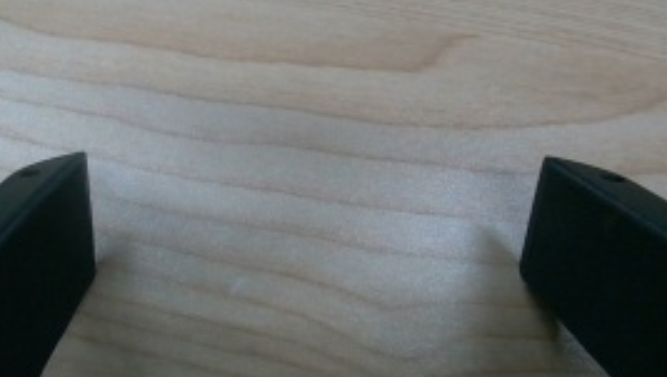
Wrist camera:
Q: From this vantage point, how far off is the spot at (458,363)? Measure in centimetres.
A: I'd estimate 11.2 cm.
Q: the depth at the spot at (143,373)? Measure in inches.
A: 4.0 in, roughly.
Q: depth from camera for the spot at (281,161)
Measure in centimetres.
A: Close to 12.3 cm.
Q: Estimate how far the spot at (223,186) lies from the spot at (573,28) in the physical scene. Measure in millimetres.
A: ~98 mm
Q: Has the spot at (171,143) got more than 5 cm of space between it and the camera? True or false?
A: True.
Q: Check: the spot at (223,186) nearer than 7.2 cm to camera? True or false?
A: False.
